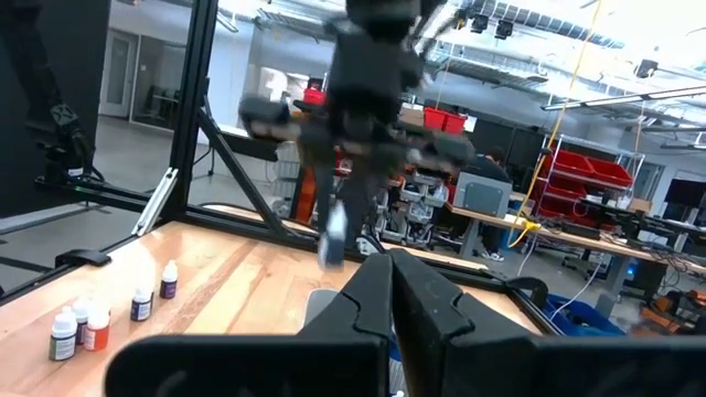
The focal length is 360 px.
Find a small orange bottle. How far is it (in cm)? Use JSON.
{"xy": [99, 318], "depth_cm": 34.2}
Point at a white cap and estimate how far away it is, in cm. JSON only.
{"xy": [170, 274], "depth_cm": 45.3}
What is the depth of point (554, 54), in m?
4.276
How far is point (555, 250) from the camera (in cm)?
424.7
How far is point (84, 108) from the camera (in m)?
2.488
